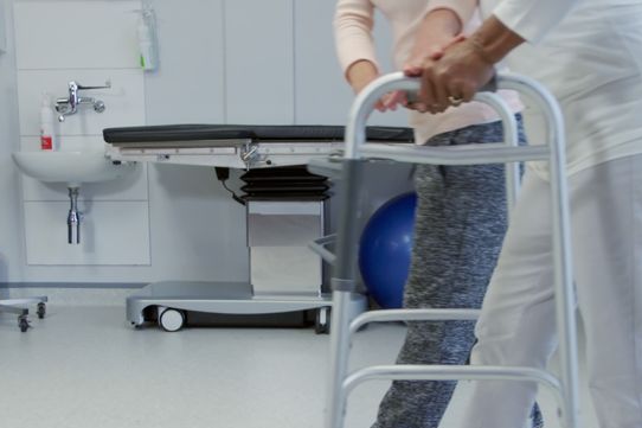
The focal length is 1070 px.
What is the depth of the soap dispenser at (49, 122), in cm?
464.1
